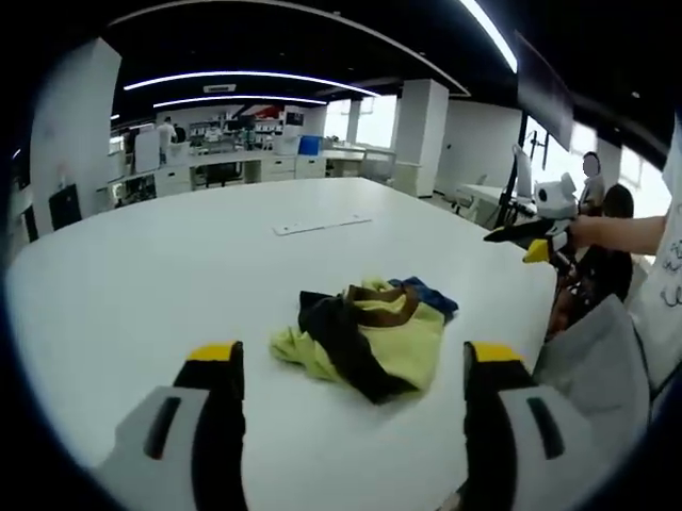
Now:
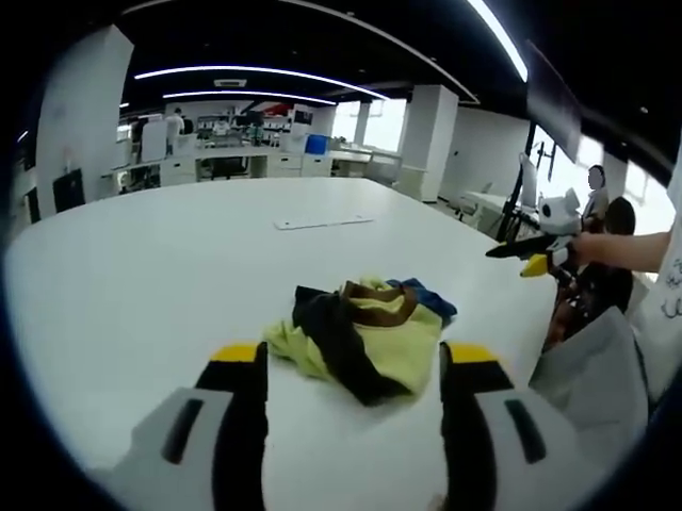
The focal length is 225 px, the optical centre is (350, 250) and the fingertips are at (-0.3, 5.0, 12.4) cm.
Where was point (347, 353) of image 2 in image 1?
[353, 355]
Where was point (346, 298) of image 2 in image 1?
[351, 302]
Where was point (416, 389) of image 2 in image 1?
[422, 385]
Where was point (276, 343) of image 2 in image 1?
[284, 348]
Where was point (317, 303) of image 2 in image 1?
[320, 307]
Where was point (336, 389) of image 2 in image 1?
[345, 389]
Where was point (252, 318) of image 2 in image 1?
[254, 323]
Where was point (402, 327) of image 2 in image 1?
[405, 326]
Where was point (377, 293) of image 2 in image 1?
[379, 294]
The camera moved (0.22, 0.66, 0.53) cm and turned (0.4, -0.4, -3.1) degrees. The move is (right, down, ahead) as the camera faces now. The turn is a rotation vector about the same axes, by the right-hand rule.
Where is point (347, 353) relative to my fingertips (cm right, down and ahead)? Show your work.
Same point in image 1: (353, 355)
Lens distortion: small
Without the rotation = (353, 355) rotated by (-0.4, 0.4, 3.1) degrees = (349, 357)
Disparity in y = 357 - 353 = 4 px, too small to triangulate
Estimated depth ≈ 20.4 cm
Right of the camera ≈ -0.3 cm
Down from the camera ≈ 10.1 cm
Offset = (right, down, depth) - fingertips = (-0.3, 10.1, 20.4) - (-0.3, 5.0, 12.4) = (0.0, 5.1, 8.0) cm
Would the fingertips close on that exact spot? no
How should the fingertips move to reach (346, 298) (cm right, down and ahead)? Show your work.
Same point in image 1: (351, 302)
Lens distortion: small
Without the rotation = (351, 302) rotated by (-0.4, 0.4, 3.1) degrees = (350, 304)
Disparity in y = 304 - 298 = 6 px, too small to triangulate
Estimated depth ≈ 24.9 cm
Right of the camera = (x - centre x) × depth / focal length = (346 - 350) × 24.9 / 225 = -0.4 cm
Down from the camera = (y - centre y) × depth / focal length = (298 - 250) × 24.9 / 225 = 5.3 cm
Offset = (right, down, depth) - fingertips = (-0.4, 5.3, 24.9) - (-0.3, 5.0, 12.4) = (-0.1, 0.3, 12.5) cm
Would the fingertips close on that exact spot? no
